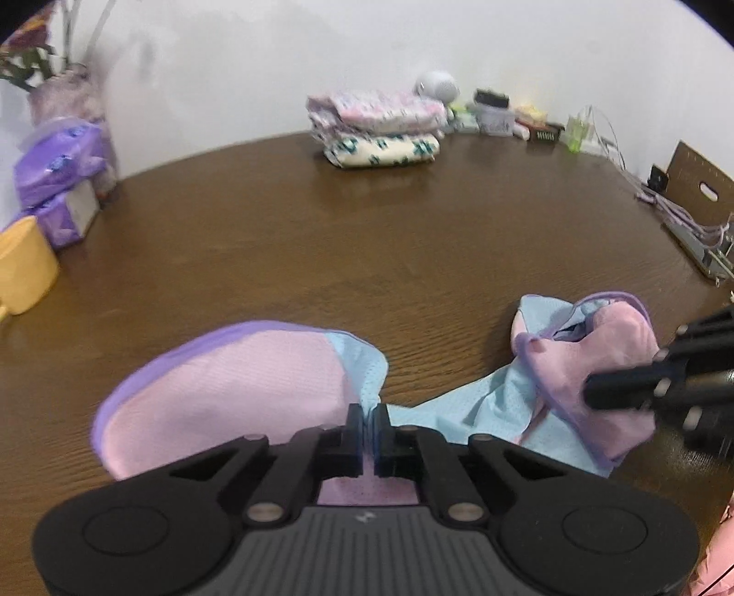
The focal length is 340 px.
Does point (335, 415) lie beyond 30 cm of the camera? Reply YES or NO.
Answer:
NO
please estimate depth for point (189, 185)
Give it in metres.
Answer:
It's about 0.401 m away.
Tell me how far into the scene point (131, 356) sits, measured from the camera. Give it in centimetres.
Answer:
I'd estimate 20.9 cm.
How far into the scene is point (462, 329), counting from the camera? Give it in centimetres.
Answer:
Point (462, 329) sits about 23.9 cm away.
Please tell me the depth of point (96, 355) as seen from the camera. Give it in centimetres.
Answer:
20.6 cm, roughly.
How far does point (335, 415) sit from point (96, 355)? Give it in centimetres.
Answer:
It's about 20.1 cm.
